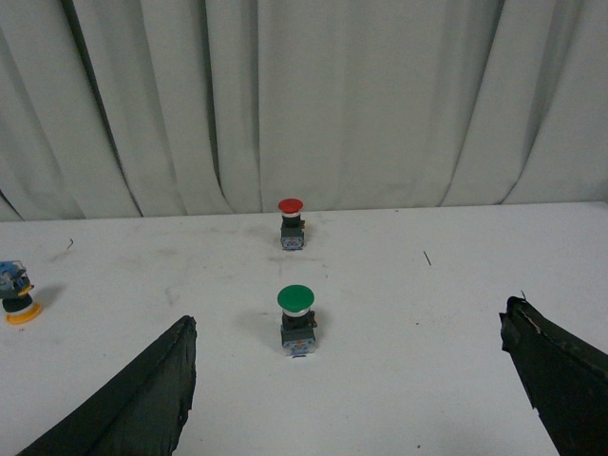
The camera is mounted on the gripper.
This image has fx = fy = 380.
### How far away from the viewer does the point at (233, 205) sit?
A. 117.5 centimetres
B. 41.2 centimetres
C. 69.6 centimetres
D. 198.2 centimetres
C. 69.6 centimetres

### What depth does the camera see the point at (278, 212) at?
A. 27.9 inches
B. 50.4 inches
A. 27.9 inches

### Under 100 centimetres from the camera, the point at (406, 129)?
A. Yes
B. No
A. Yes

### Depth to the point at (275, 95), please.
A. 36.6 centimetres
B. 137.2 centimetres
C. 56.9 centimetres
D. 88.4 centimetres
C. 56.9 centimetres

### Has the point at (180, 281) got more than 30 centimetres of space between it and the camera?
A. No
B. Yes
B. Yes

